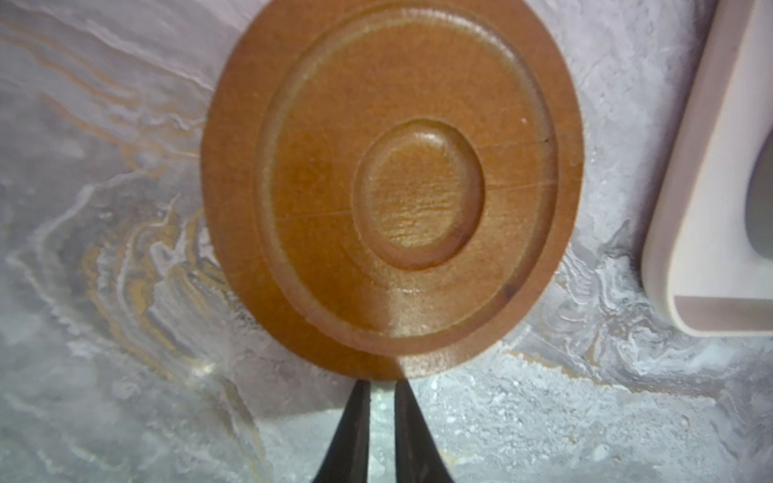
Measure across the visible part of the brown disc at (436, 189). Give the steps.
Physical size ≈ 10.9 cm
Opposite edges: (203, 189), (579, 189)
Size in pixels = 579 − 203 = 376 px
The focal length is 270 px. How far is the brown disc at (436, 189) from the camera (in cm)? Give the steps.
Depth = focal length × physical size / size in pixels = 270 × 10.9 / 376 = 7.8 cm
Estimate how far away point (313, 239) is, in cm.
7.3
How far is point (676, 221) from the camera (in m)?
0.101
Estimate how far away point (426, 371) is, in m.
0.092
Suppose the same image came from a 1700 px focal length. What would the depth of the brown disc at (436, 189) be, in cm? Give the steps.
Depth = focal length × physical size / size in pixels = 1700 × 10.9 / 376 = 49.3 cm
